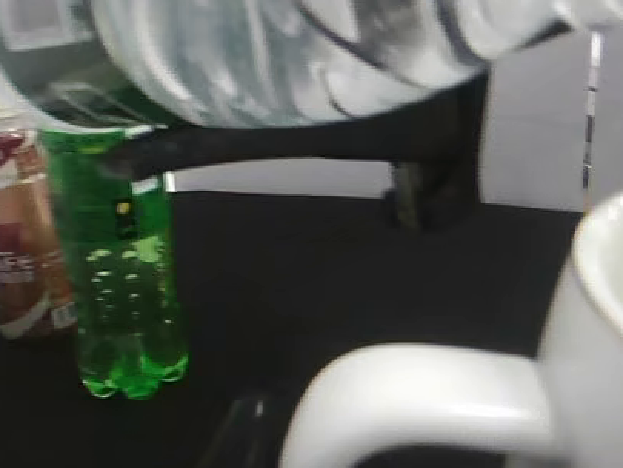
Say the depth of the brown bottle at <16, 237>. (in cm) Roughly is fine.
around 45 cm
Which object lies further away from the lens, the spot at pixel <577, 159> or the spot at pixel <157, 230>?
the spot at pixel <577, 159>
Could you estimate how far the spot at pixel <176, 447> is from the camera, in cm? Roughly is fine.
around 36 cm
Depth to the spot at pixel <82, 320>, please. (in cm) Roughly is fine.
around 40 cm
what depth is the spot at pixel <134, 304> at
(in cm) Roughly is fine.
around 39 cm
